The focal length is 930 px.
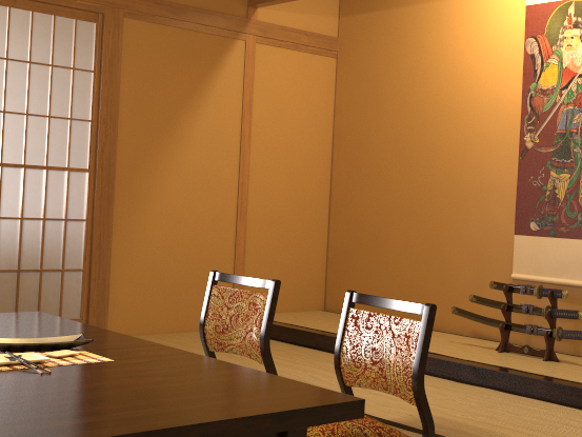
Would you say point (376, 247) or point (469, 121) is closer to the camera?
point (469, 121)

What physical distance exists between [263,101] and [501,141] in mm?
1689

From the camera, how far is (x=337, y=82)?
6783 mm

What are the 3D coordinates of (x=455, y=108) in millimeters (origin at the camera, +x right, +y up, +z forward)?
(1050, 700, 5910)

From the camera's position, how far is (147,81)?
5806 millimetres

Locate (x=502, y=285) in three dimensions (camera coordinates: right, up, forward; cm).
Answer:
(119, -38, 521)

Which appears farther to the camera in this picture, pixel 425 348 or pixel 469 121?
pixel 469 121

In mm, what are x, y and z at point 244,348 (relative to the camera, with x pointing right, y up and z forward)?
(-198, -558, 4062)

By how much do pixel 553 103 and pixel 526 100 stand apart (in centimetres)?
19

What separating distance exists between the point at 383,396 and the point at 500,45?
96.8 inches

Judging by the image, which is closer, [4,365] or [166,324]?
[4,365]

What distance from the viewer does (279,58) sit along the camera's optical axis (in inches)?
254

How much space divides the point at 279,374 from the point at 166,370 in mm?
1991

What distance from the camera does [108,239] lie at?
568 cm

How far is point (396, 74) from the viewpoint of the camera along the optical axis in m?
6.32

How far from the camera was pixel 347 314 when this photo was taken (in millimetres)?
3584

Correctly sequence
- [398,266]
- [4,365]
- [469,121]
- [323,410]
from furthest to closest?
[398,266]
[469,121]
[4,365]
[323,410]

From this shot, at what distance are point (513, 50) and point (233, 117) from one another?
1.88 m

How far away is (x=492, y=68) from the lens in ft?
18.7

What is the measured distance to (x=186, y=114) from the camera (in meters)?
6.00

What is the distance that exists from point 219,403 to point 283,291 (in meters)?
4.19

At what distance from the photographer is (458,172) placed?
5.88m

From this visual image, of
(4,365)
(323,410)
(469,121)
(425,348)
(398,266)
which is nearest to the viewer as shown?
(323,410)
